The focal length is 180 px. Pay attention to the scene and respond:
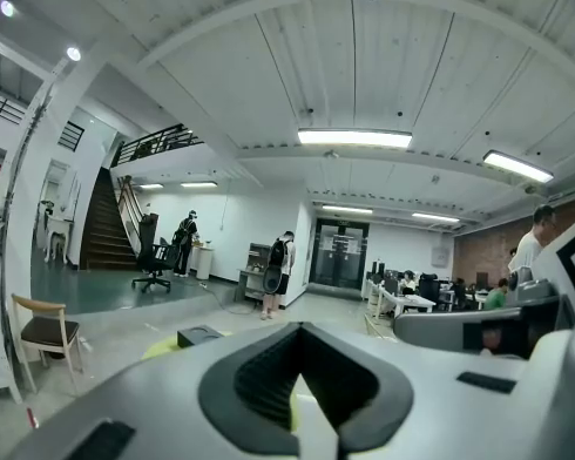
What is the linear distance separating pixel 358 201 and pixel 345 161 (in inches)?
62.87

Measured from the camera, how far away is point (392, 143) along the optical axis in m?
1.47

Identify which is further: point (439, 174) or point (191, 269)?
point (191, 269)

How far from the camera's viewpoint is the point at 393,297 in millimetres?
2143

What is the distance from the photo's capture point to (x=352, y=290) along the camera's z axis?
15.179ft

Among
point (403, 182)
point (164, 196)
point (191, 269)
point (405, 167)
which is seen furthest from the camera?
point (164, 196)

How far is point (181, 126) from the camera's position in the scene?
3534 mm

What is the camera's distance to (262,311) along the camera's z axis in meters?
2.97

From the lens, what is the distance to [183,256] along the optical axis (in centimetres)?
342.8

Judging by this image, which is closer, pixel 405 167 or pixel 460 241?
pixel 405 167

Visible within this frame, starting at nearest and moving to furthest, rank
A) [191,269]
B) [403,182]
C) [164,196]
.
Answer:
[403,182]
[191,269]
[164,196]

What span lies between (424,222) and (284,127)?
4.69m

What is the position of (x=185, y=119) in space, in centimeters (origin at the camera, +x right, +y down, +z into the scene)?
(-120.1, -131.1, 175.3)

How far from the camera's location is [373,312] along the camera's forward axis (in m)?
3.42

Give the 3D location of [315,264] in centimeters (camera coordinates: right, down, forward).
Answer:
(80.1, 101.0, 501.9)

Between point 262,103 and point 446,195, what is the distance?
147.85 inches

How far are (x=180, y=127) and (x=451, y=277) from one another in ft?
27.72

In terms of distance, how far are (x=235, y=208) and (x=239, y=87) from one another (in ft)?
8.80

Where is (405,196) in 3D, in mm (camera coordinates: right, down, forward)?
(2602, -769, 3424)

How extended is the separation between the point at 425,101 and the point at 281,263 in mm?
2902

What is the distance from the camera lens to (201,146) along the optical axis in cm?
306.8

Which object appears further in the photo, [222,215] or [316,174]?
[222,215]

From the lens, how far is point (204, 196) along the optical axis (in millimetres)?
4208
